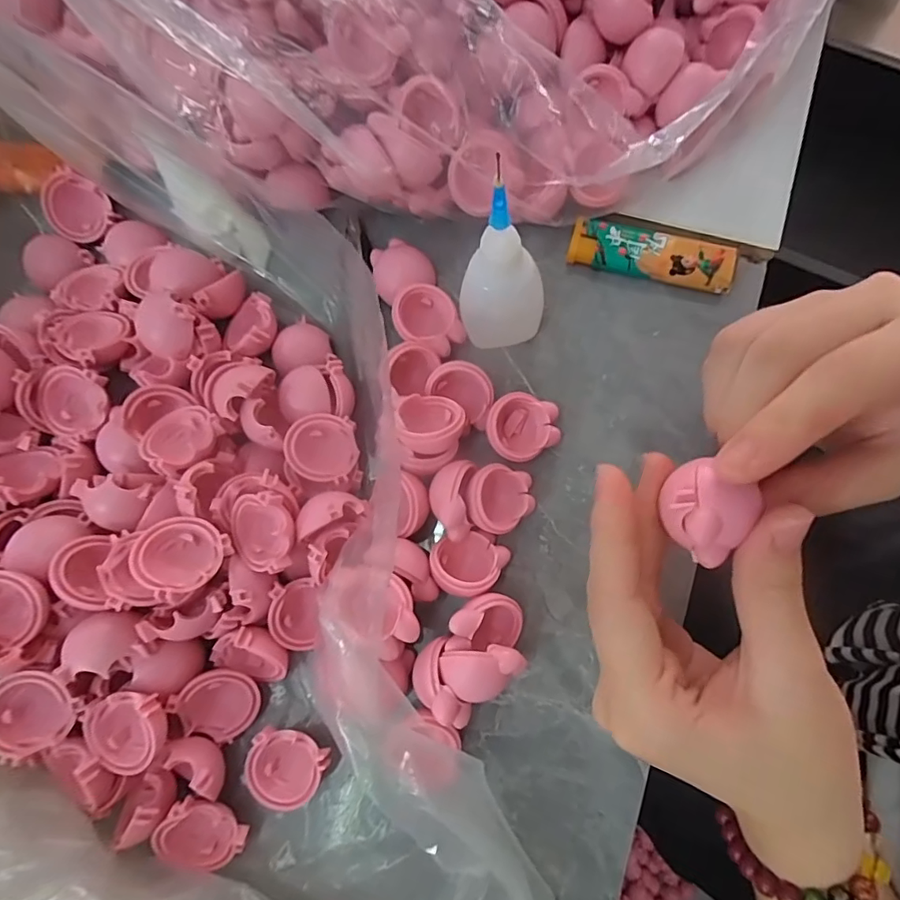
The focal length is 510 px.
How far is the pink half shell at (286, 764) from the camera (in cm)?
20.4
